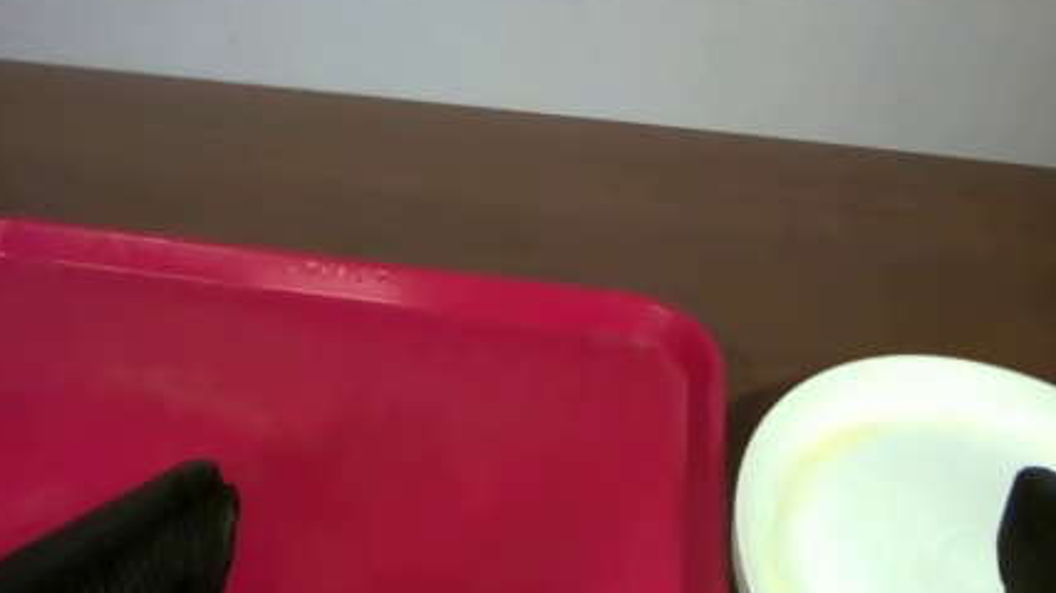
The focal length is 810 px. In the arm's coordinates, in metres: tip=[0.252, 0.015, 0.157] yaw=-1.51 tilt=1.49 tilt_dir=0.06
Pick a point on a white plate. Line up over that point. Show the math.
White plate: at (893, 447)
Spot straight below the gripper: below the picture
Offset right in the picture ~ 0.124 m
Offset up in the picture ~ 0.175 m
Picture right, in the arm's axes = (cos(yaw), sin(yaw)) = (cos(-1.51), sin(-1.51)) = (0.061, -0.998)
Picture up, in the arm's axes = (-sin(yaw), cos(yaw)) = (0.998, 0.061)
Move = offset right * picture right + offset up * picture up = 0.124 * (0.061, -0.998) + 0.175 * (0.998, 0.061) = (0.182, -0.113) m
Target = tip + move = (0.252, 0.015) + (0.182, -0.113) = (0.434, -0.098) m
Length of the move = sqrt(0.182**2 + (-0.113)**2) = 0.214 m
Already lined up (within 0.02 m)? 0.214 >= 0.02, so no
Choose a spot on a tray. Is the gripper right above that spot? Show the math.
Tray: at (457, 425)
Spot straight below the gripper: below the picture
Offset right in the picture ~ -0.055 m
Offset up in the picture ~ 0.183 m
Picture right, in the arm's axes = (cos(yaw), sin(yaw)) = (cos(-1.51), sin(-1.51)) = (0.061, -0.998)
Picture up, in the arm's axes = (-sin(yaw), cos(yaw)) = (0.998, 0.061)
Move = offset right * picture right + offset up * picture up = -0.055 * (0.061, -0.998) + 0.183 * (0.998, 0.061) = (0.179, 0.066) m
Target = tip + move = (0.252, 0.015) + (0.179, 0.066) = (0.431, 0.081) m
Length of the move = sqrt(0.179**2 + 0.066**2) = 0.191 m
Lined up (within 0.02 m)? 0.191 >= 0.02, so no
